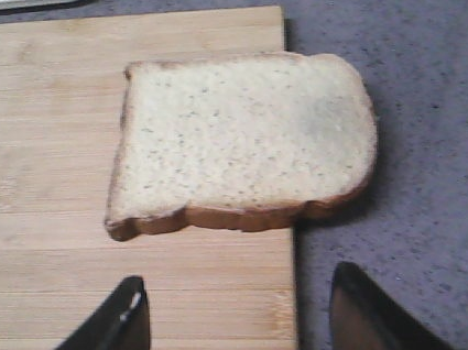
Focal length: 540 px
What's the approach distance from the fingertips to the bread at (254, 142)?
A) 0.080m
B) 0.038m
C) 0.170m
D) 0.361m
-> C) 0.170m
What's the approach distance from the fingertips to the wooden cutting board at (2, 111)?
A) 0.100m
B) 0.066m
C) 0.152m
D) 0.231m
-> D) 0.231m
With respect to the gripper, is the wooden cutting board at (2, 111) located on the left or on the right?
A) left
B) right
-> A) left
